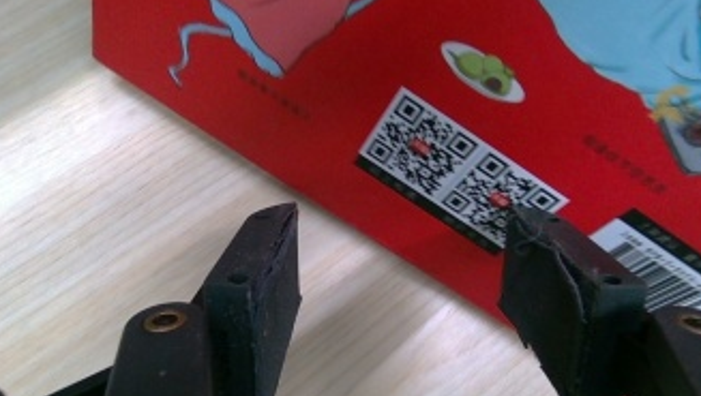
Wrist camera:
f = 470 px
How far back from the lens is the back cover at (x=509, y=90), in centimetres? I'd estimate 7.8 centimetres.
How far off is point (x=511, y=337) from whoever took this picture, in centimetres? It's roughly 13.3 centimetres from the lens.
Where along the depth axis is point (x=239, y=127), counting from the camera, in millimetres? 107 millimetres, roughly.
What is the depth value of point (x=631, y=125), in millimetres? I'd say 74 millimetres.
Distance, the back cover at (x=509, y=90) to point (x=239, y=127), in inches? About 2.3 inches.
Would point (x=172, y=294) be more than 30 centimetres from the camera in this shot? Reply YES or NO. NO
